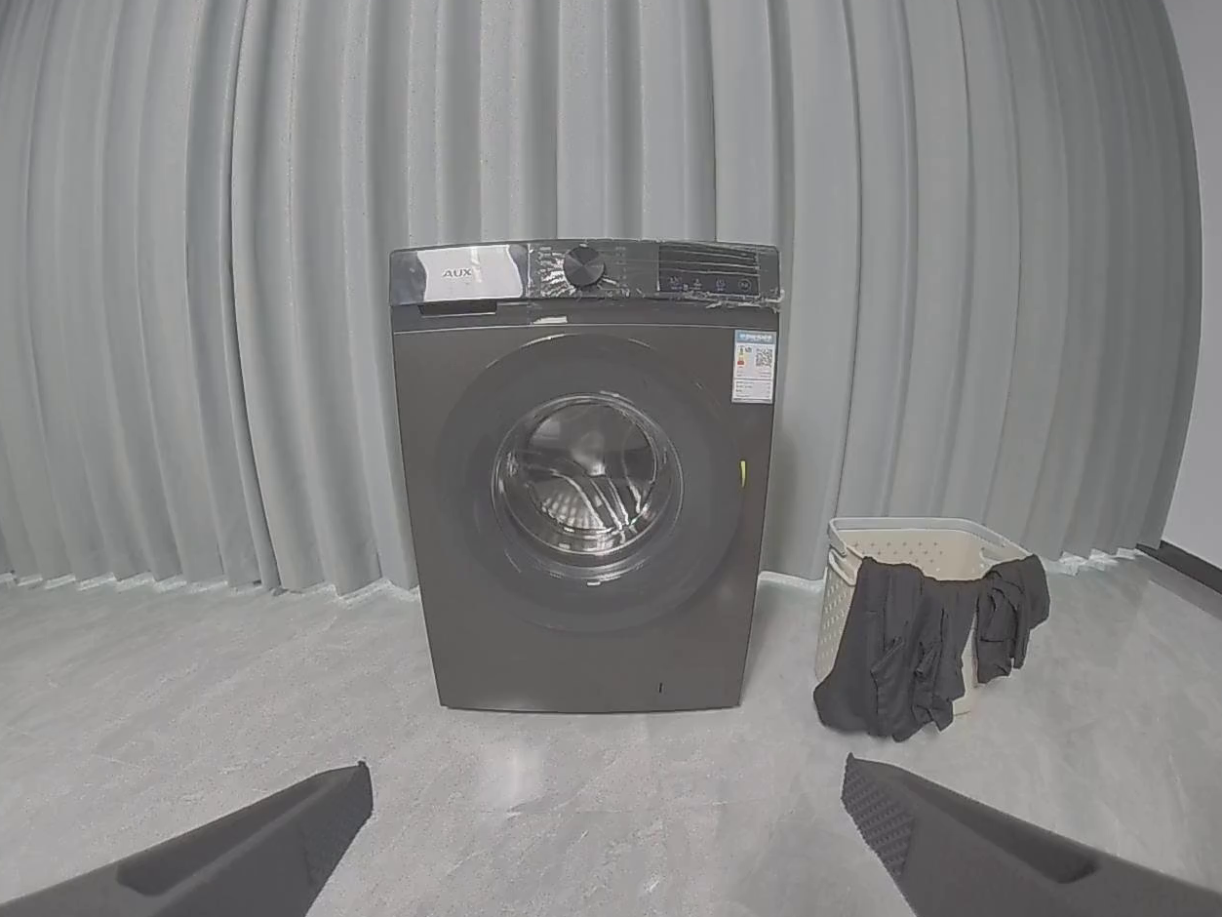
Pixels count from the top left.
Operator: The grey front-loading washing machine at [580, 389] is the target. Which way does the black garment at [892, 681] have to move in the image to reach it, right or left?
Options: right | left
Robot: left
Operator: Is the grey front-loading washing machine at [580, 389] narrow enough to fit between fingers that open to 30 cm?
Options: Yes | No
Robot: No
Operator: If the dark garment at [1016, 597] stays put, which way does the grey front-loading washing machine at [580, 389] go to reach it, right or left?
Options: left | right
Robot: right
Operator: With the cream laundry basket at [944, 545] as reference, answer right or left: where is the grey front-loading washing machine at [580, 389] in the image?
Options: right | left
Robot: left
Operator: Measured from the grey front-loading washing machine at [580, 389], is the cream laundry basket at [944, 545] up or down in the camera frame?
Options: up | down
Robot: down
